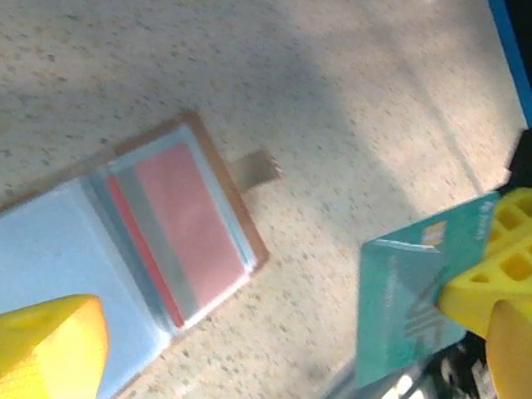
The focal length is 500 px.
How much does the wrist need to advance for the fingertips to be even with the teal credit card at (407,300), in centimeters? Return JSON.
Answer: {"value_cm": 6.8}
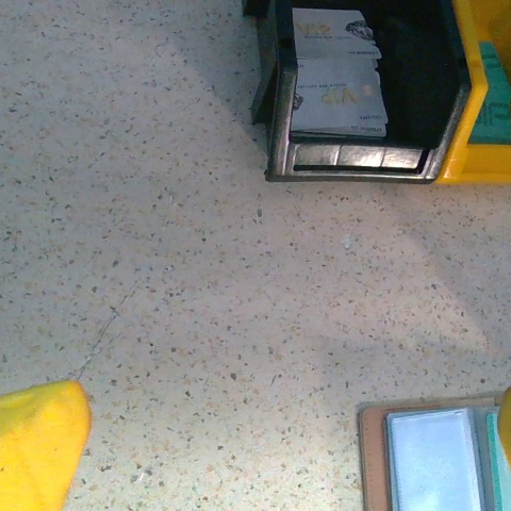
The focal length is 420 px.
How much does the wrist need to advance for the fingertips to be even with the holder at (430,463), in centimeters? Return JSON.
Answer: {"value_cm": 10.4}
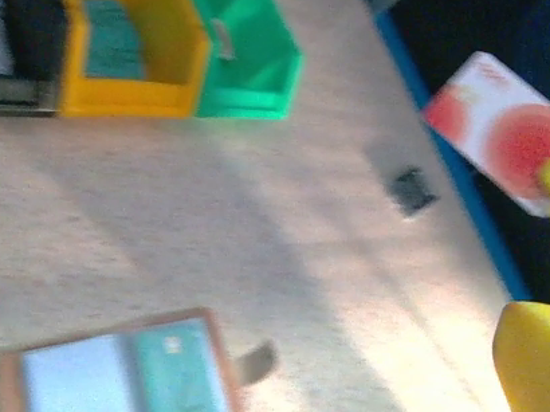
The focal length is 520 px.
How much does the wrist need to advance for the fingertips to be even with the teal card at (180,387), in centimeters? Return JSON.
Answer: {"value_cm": 16.0}
